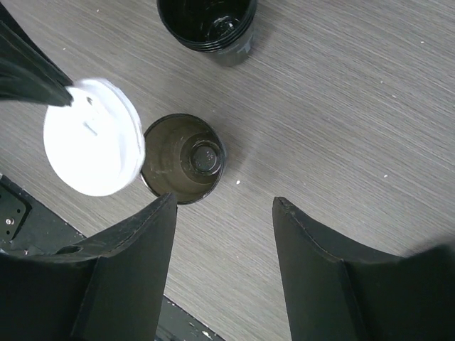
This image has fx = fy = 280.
<question>Is the robot's tool lined up with the black cup at x=215, y=28, allowing 0.5 inches of error? (yes/no)</question>
<answer>No</answer>
<question>Is it a move to the right to line the TCP up with the white lid? (yes/no)</question>
<answer>No</answer>
<question>What's the distance to the black cup at x=215, y=28 from the camera position?</question>
<answer>13.2 inches</answer>
